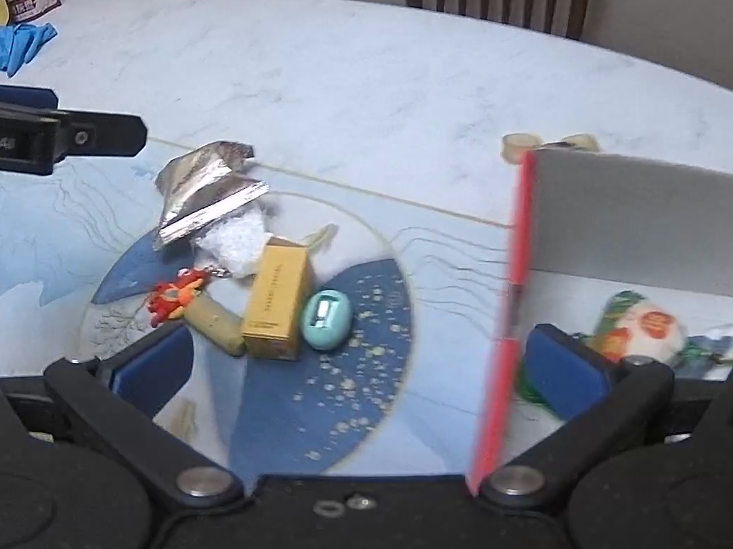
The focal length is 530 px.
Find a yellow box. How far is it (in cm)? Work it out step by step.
Location: (281, 290)
Edges: (266, 357), (289, 244)
Apparent size = √((289 - 266)² + (357 - 244)²) = 115 px
Physical size ≈ 7.7 cm
Depth = focal length · physical size / apparent size = 530 · 7.7 / 115 = 35.5 cm
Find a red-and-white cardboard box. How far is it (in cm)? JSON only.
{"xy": [715, 248], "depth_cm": 29.4}
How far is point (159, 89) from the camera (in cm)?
56.3
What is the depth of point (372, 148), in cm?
46.1
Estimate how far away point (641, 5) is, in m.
1.08
